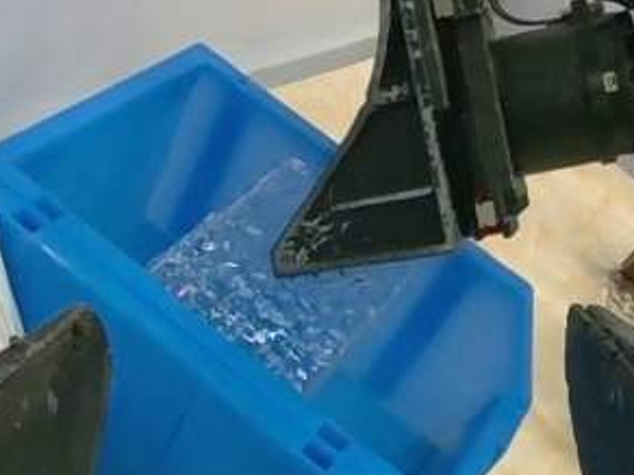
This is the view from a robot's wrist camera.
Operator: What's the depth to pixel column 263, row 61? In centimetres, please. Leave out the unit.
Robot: 71.1
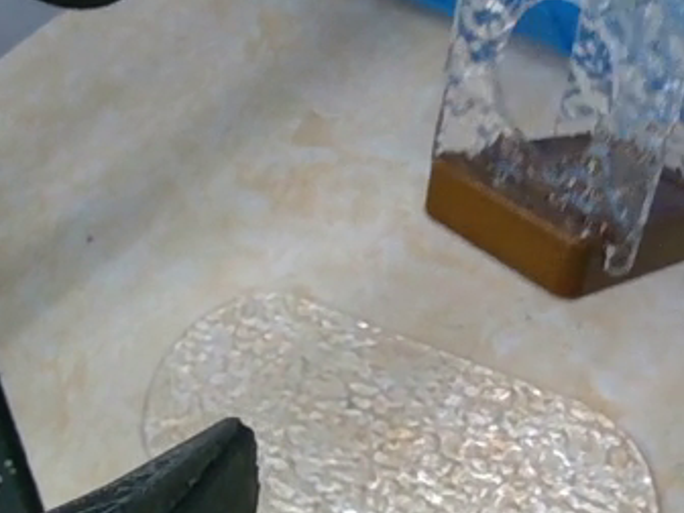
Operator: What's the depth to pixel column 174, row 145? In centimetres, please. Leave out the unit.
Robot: 63.0
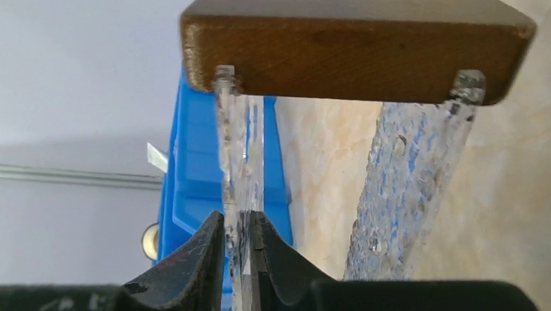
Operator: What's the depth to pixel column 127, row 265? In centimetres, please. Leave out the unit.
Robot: 93.0
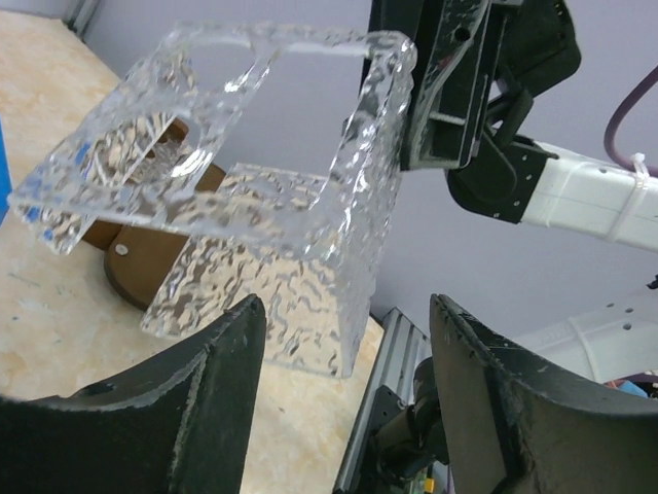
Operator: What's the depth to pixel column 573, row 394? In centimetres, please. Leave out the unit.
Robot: 6.6
